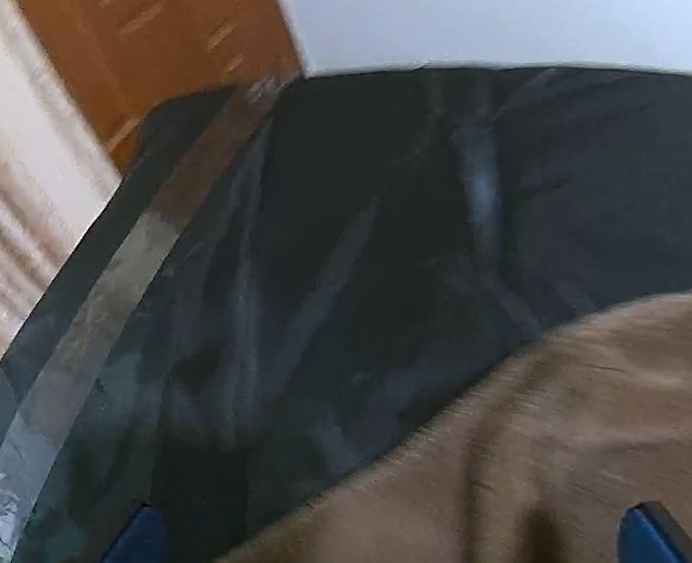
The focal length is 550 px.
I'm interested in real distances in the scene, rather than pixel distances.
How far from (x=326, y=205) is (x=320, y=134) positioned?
0.228 feet

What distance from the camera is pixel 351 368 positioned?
19.4 centimetres

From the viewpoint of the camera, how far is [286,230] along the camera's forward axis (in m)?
0.260

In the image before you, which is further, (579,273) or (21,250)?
(21,250)

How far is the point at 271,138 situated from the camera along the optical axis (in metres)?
0.325

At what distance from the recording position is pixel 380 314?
0.207 m

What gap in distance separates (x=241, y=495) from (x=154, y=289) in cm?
12.9

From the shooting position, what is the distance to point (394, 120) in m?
0.309

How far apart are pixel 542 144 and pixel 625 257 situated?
9.3cm

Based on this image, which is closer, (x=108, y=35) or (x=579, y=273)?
(x=579, y=273)

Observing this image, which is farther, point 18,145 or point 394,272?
point 18,145

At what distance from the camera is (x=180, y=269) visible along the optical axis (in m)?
0.265

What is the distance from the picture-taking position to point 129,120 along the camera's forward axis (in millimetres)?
1069

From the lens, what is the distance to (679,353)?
14.3 cm

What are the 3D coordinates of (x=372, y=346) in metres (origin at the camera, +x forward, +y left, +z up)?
(0.197, -0.010, -0.024)

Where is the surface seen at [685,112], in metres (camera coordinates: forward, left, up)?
(0.263, -0.196, 0.107)

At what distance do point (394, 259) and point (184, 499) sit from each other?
12.7 cm

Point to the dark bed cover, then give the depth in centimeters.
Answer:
[400, 204], 25.4 centimeters
